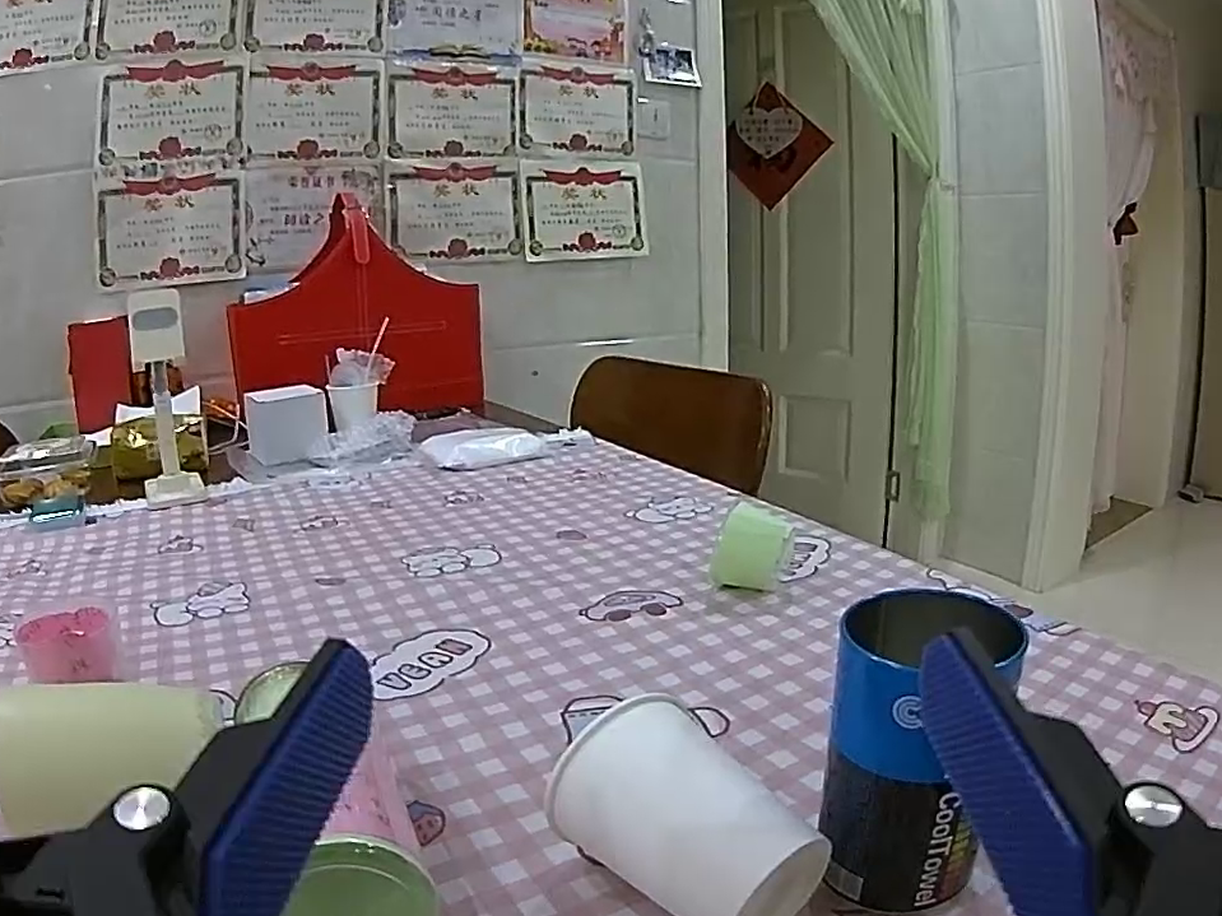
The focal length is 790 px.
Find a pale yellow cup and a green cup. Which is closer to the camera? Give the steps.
Pale yellow cup: pixel (94, 747), depth ≈ 23.6 cm
Green cup: pixel (751, 545), depth ≈ 52.9 cm
Comparison: 23.6 < 52.9
Closer to the camera: pale yellow cup
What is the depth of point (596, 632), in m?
0.49
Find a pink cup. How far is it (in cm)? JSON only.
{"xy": [63, 645], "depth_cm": 30.7}
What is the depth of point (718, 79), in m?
1.68
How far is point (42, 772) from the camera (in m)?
0.22
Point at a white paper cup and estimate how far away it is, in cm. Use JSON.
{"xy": [681, 823], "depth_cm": 23.5}
